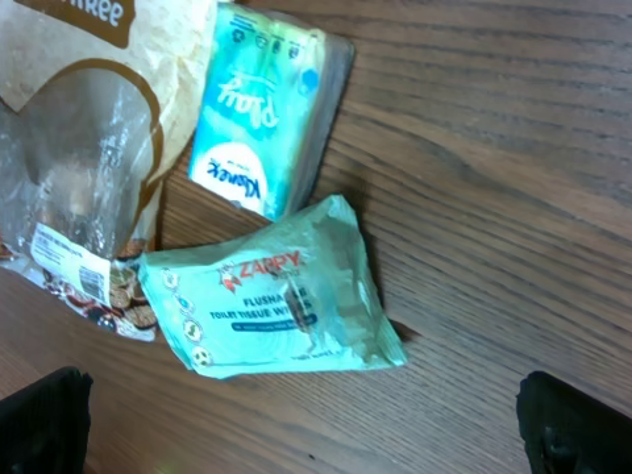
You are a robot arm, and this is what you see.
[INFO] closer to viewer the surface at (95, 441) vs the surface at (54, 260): The surface at (54, 260).
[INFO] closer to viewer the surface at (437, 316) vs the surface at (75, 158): The surface at (437, 316).
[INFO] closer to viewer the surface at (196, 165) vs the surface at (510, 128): The surface at (510, 128).
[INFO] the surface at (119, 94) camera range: 7.9 in.
